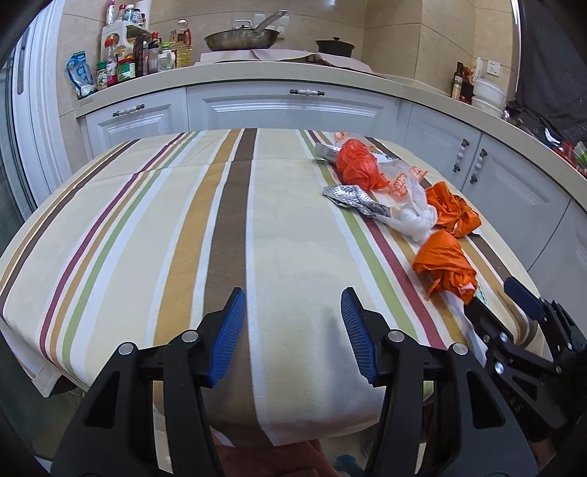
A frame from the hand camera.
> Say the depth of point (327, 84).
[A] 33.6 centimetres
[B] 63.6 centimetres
B
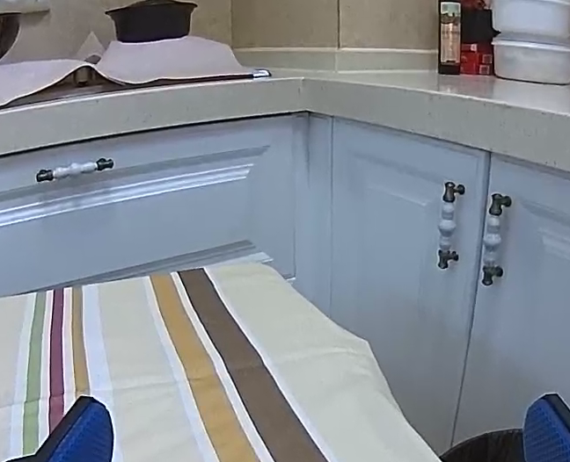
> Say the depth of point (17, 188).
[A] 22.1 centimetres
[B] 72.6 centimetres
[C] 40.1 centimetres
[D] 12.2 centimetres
B
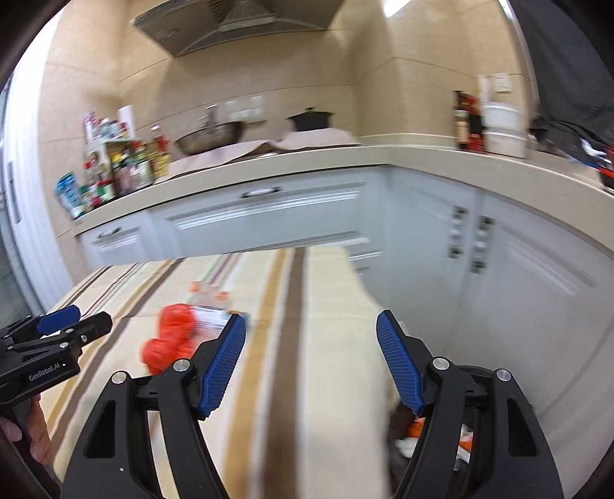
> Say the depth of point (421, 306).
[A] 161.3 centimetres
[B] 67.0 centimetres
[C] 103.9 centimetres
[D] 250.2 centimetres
B
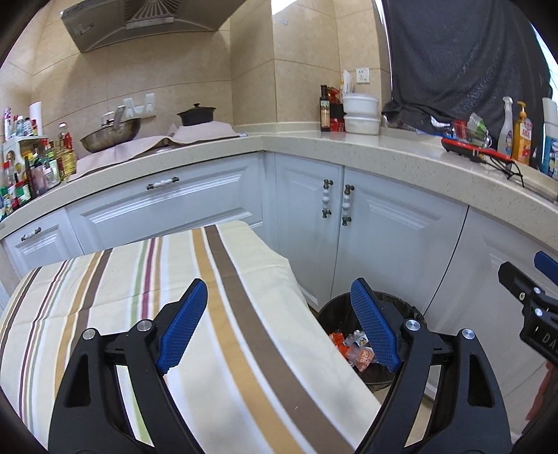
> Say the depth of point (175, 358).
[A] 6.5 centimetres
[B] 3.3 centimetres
A
